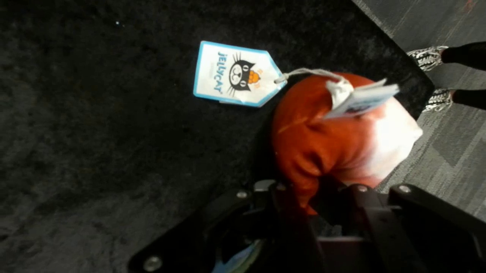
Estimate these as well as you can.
the paper tag near column 237, row 70 grip opening: 3.5 cm
the paper tag near column 237, row 70 length estimate: 5.9 cm
the paper tag near column 237, row 70 distance to camera: 17.4 cm
